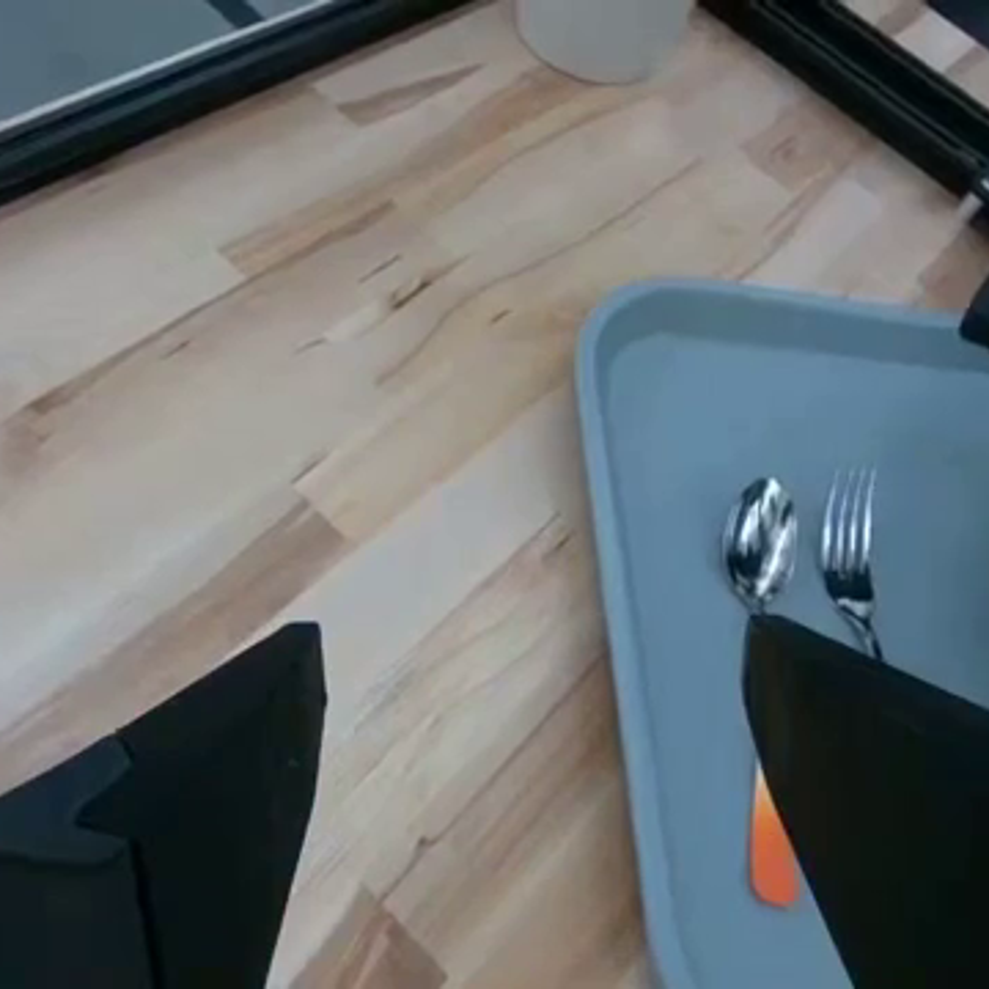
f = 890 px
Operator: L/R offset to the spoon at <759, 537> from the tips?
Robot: right 12.4 cm
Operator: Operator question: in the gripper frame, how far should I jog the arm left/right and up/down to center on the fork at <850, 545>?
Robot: right 17.6 cm / down 10.4 cm
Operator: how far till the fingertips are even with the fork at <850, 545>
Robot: 28.8 cm
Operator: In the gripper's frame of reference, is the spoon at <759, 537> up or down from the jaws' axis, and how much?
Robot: down 9.0 cm
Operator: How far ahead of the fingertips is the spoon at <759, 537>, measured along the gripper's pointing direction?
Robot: 26.4 cm
